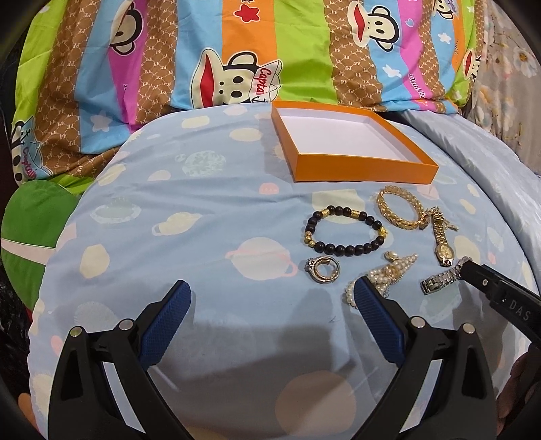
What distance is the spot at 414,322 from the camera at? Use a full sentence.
In this image, the depth of the spot at 414,322 is roughly 6.3 centimeters.

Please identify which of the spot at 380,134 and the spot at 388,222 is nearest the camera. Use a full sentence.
Looking at the spot at 380,134 and the spot at 388,222, what sits nearer the lens is the spot at 388,222.

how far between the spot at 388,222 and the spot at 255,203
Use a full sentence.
The spot at 255,203 lies at a distance from the spot at 388,222 of about 12.6 centimeters.

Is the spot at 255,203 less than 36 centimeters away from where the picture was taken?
yes

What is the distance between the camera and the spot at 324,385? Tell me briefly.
The spot at 324,385 sits 8.9 centimeters from the camera.

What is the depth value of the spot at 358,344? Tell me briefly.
The spot at 358,344 sits 10.5 centimeters from the camera.

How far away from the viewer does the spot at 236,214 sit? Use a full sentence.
From where the picture was taken, the spot at 236,214 is about 17.6 centimeters away.

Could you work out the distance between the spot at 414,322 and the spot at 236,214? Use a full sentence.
The estimated distance from the spot at 236,214 to the spot at 414,322 is 15.1 centimeters.

